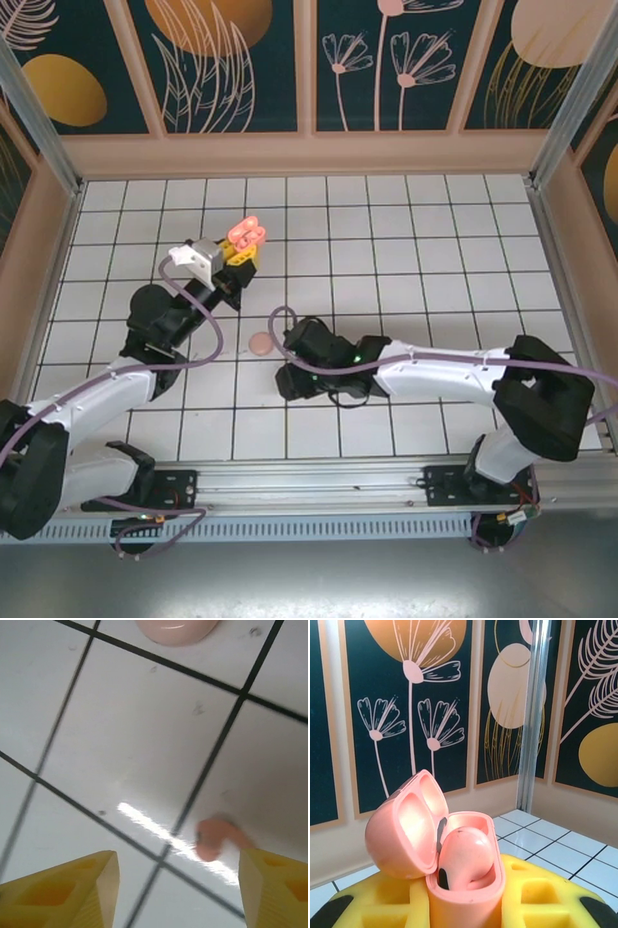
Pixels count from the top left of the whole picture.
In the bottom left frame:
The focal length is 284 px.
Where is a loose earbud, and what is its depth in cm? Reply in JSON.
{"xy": [210, 839], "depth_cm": 14.8}
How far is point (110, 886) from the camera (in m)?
0.085
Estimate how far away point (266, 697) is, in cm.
13.8
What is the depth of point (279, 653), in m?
0.136
